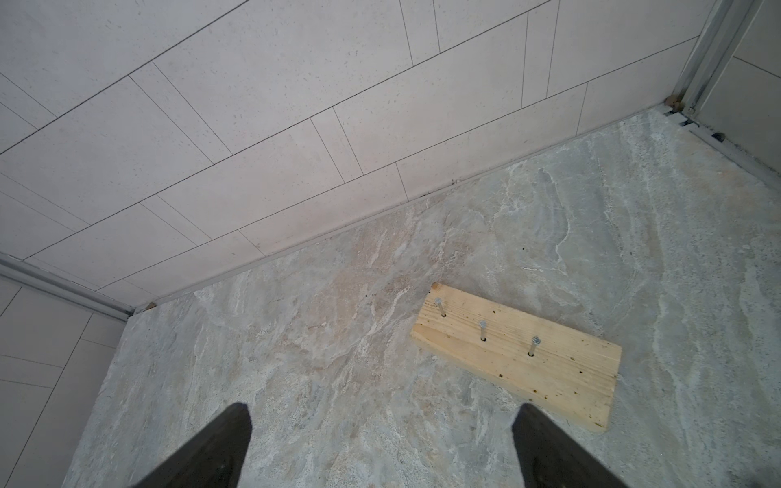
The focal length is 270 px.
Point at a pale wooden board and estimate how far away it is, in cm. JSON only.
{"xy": [519, 350], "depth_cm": 30.8}
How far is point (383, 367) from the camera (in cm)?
38.2
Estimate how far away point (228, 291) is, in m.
0.57
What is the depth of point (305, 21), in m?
0.32
